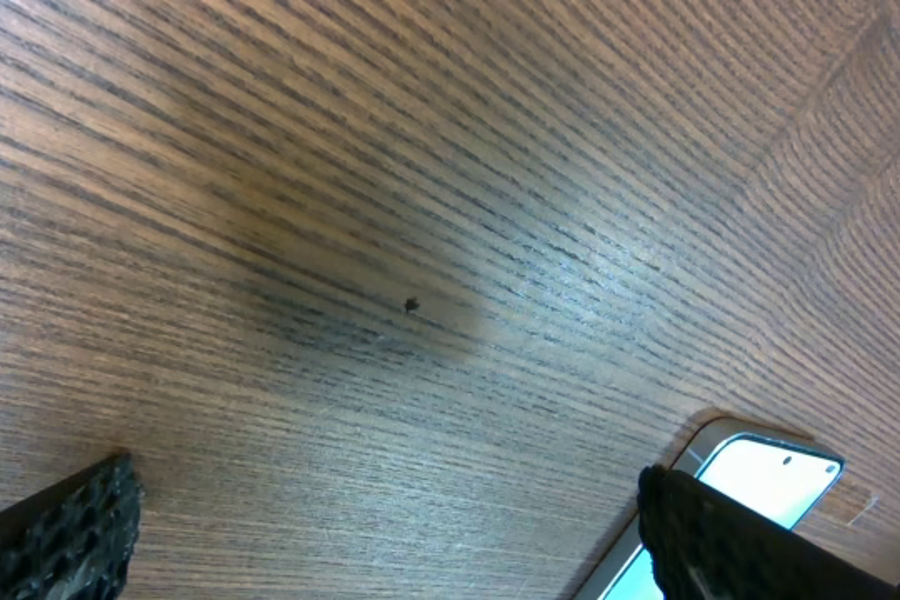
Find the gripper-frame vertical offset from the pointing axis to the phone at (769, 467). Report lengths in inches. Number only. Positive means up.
-1.7
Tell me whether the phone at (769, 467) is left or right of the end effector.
right
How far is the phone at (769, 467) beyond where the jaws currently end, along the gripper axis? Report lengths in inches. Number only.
2.1
